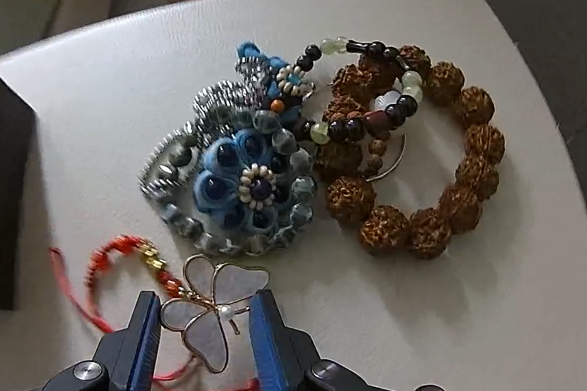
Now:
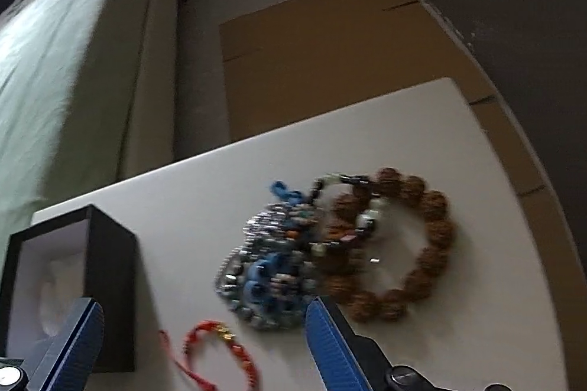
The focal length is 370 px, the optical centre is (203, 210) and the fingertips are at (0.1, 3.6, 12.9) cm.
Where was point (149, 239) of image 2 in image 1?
[51, 118]
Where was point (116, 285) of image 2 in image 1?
out of view
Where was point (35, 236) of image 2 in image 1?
out of view
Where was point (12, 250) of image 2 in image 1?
out of view
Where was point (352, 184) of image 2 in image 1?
[365, 54]
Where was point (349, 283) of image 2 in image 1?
[364, 190]
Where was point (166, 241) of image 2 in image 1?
[76, 121]
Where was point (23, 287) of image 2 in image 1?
out of view
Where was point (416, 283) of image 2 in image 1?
[461, 203]
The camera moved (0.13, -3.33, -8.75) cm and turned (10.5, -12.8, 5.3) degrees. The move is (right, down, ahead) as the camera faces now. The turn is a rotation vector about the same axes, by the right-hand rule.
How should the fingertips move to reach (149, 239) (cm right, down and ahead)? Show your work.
In image 1: (51, 118)
Lens distortion: too large to triangulate
Depth ≈ 29.8 cm
Right of the camera = (x - centre x) · depth / focal length = (149 - 203) · 29.8 / 370 = -4.3 cm
Down from the camera = (y - centre y) · depth / focal length = (239 - 210) · 29.8 / 370 = 2.3 cm
From the fingertips = (right, down, depth) - fingertips = (-4.3, 2.3, 29.8) - (0.1, 3.6, 12.9) = (-4.4, -1.3, 16.9) cm
Between the fingers? no
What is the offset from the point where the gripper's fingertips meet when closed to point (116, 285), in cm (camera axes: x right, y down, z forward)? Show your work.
In image 1: out of view, so can't triangulate
Depth ≈ 25.7 cm
Right of the camera ≈ -6.3 cm
Down from the camera ≈ 5.4 cm
From the fingertips = (right, down, depth) - fingertips = (-6.3, 5.4, 25.7) - (0.1, 3.6, 12.9) = (-6.4, 1.8, 12.8) cm
Between the fingers? no
